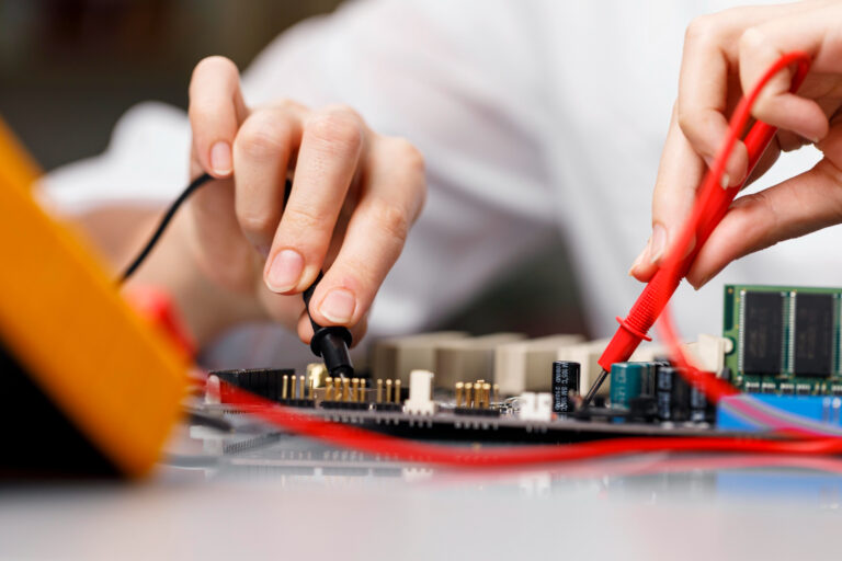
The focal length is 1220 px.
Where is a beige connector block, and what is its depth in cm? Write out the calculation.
Pixel: (408, 354)
Edge pixels: (372, 367), (466, 333)
Span in the image = √((466 − 372)² + (367 − 333)²) = 100 px
True span ≈ 3.3 cm
Distance from the camera = focal length × true span ÷ span in the image = 1220 × 3.3 ÷ 100 = 40.3 cm
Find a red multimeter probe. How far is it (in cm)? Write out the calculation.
Pixel: (696, 222)
Edge pixels: (588, 403), (798, 55)
Span in the image = √((798 − 588)² + (403 − 55)²) = 406 px
True span ≈ 10.8 cm
Distance from the camera = focal length × true span ÷ span in the image = 1220 × 10.8 ÷ 406 = 32.5 cm
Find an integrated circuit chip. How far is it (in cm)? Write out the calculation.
Pixel: (762, 332)
Edge pixels: (761, 373), (762, 293)
Span in the image = √((762 − 761)² + (373 − 293)²) = 80 px
True span ≈ 2.1 cm
Distance from the camera = focal length × true span ÷ span in the image = 1220 × 2.1 ÷ 80 = 32.0 cm
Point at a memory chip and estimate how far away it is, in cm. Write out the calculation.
Pixel: (814, 334)
Edge pixels: (812, 375), (816, 294)
Span in the image = √((816 − 812)² + (375 − 294)²) = 81 px
True span ≈ 2.1 cm
Distance from the camera = focal length × true span ÷ span in the image = 1220 × 2.1 ÷ 81 = 31.6 cm
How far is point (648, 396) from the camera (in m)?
0.31
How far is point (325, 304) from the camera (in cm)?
33.9
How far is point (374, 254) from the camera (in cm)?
36.9
